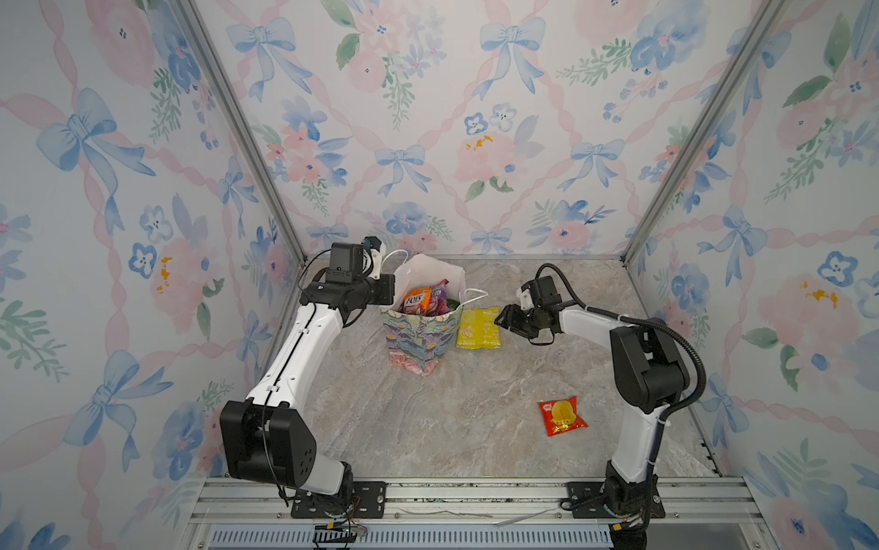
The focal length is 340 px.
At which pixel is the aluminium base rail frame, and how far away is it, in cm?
(420, 514), 73.9 cm
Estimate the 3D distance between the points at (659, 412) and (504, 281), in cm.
67.0
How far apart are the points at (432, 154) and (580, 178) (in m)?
0.45
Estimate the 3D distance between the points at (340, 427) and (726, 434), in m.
0.95
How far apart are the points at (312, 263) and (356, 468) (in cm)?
49.0
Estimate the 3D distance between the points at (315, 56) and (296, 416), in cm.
80.0
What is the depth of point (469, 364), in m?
0.97
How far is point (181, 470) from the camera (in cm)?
70.4
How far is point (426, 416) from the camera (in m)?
0.88
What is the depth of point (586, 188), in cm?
106.0
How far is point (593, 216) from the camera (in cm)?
114.6
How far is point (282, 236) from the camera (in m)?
1.15
